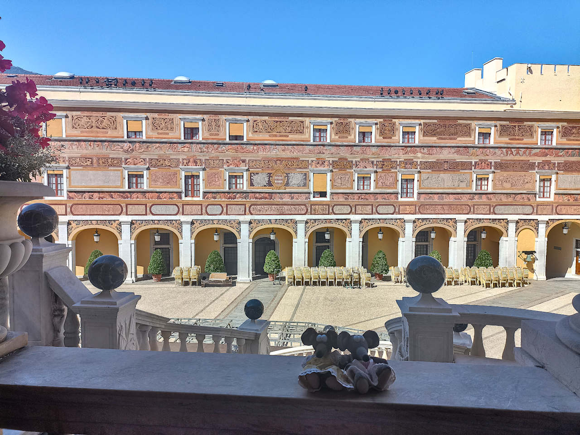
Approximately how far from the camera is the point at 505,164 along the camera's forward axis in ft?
59.0

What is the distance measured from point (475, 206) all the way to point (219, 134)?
13073 mm

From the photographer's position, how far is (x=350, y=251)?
18.1m

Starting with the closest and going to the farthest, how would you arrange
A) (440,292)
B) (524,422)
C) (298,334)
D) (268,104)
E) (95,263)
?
(524,422)
(95,263)
(298,334)
(440,292)
(268,104)

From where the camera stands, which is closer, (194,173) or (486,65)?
(194,173)

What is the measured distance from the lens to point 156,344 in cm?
389

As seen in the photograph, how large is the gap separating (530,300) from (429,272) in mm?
14822

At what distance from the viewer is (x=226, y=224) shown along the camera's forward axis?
57.5 feet

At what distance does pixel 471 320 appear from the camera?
2838 millimetres

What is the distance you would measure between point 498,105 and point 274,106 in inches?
449

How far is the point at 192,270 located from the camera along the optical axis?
1669 centimetres

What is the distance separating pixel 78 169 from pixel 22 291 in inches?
622

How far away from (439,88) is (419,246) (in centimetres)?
891

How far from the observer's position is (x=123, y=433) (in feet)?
4.61

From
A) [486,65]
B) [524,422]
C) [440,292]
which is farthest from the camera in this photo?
[486,65]

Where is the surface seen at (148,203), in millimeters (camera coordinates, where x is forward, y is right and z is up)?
(17047, -6657, 639)

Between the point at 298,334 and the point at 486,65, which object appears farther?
the point at 486,65

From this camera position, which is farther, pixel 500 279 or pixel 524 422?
pixel 500 279

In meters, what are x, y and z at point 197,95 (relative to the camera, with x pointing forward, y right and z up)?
(17.59, -4.47, 5.91)

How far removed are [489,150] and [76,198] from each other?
19825mm

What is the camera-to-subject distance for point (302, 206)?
1773cm

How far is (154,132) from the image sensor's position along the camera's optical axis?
1694cm

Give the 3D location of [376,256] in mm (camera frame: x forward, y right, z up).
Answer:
(18078, 4303, -1965)
